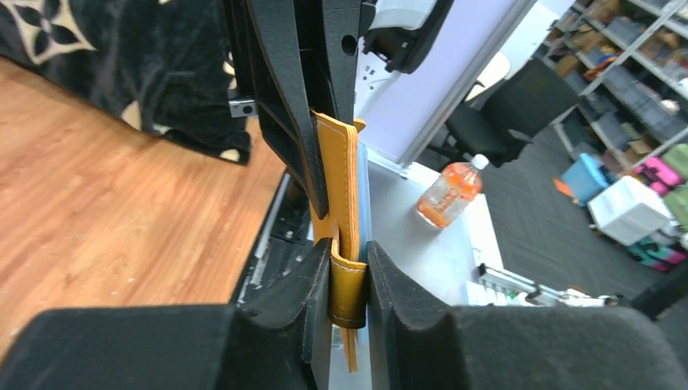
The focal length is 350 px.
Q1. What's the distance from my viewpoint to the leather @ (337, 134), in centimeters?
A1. The camera is 13.3 cm from the leather @ (337, 134).

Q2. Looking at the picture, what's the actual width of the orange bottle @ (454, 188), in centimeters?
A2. Best guess: 9.0 cm.

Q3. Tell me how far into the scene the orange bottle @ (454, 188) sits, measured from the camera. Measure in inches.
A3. Around 31.1 in.

